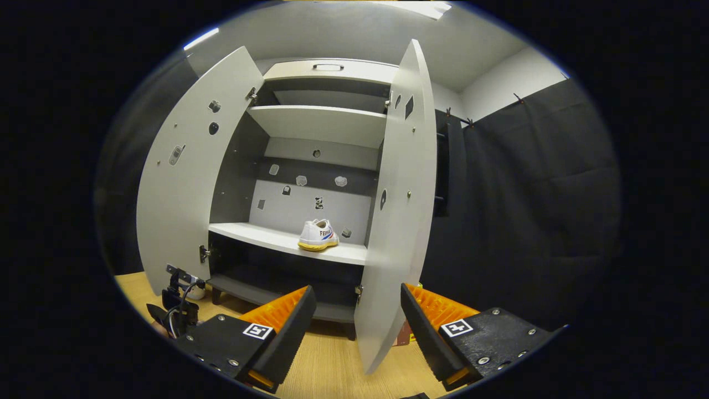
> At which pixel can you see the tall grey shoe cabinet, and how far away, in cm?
321,166, 70.8 cm
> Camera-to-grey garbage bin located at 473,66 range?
I don't see a grey garbage bin.
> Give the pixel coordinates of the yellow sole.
317,247
